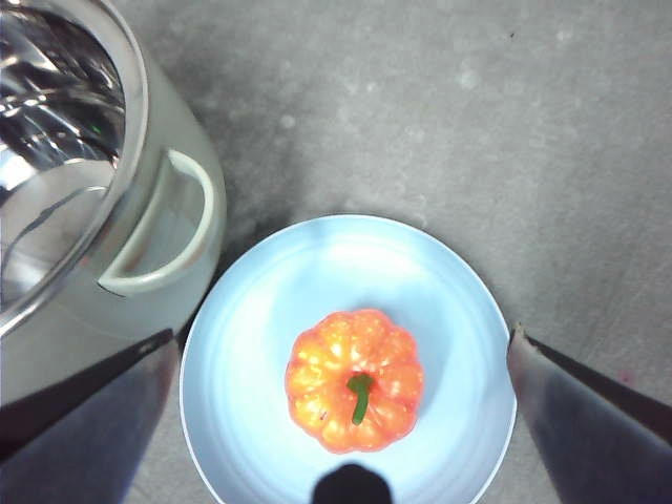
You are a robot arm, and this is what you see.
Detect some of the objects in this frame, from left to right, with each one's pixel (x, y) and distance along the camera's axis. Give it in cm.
white metal pot: [112, 200], 20.7 cm
light blue plate: [243, 440], 29.6 cm
orange pumpkin: [354, 380], 24.8 cm

